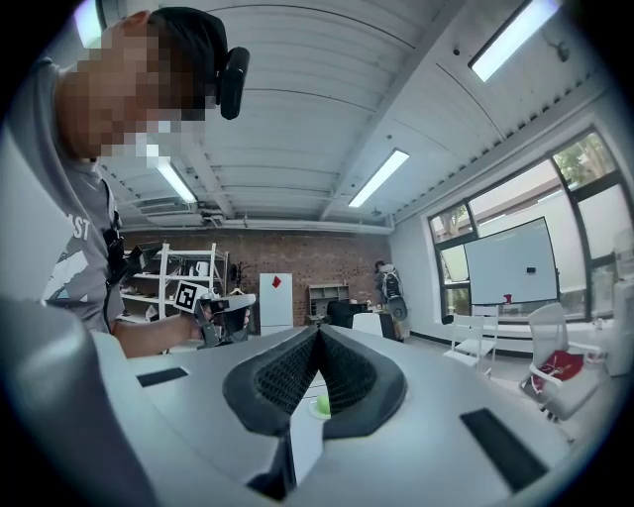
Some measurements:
Q: If you stretched a string from the spot at x=302, y=246 straight to the spot at x=245, y=271, how long would it be?
A: The segment joining the spot at x=302, y=246 and the spot at x=245, y=271 has a length of 1.29 m.
Q: ok so the spot at x=330, y=239 and the spot at x=265, y=223, which one is further away from the camera in this shot
A: Of the spot at x=330, y=239 and the spot at x=265, y=223, the more distant from the viewpoint is the spot at x=330, y=239.
Q: Which is the far one, the spot at x=187, y=212 or the spot at x=347, y=217?
A: Looking at the spot at x=187, y=212 and the spot at x=347, y=217, the one further back is the spot at x=347, y=217.
Q: Could you work out the distance between the spot at x=265, y=223 and the spot at x=330, y=239?
A: Going straight from the spot at x=265, y=223 to the spot at x=330, y=239 covers 1.44 m.
Q: Give the depth of the spot at x=245, y=271 relative to the camera.
A: Relative to the camera, the spot at x=245, y=271 sits at a depth of 2.79 m.
Q: i need the depth for the spot at x=302, y=246
A: Seen from the camera, the spot at x=302, y=246 lies at a depth of 3.19 m.
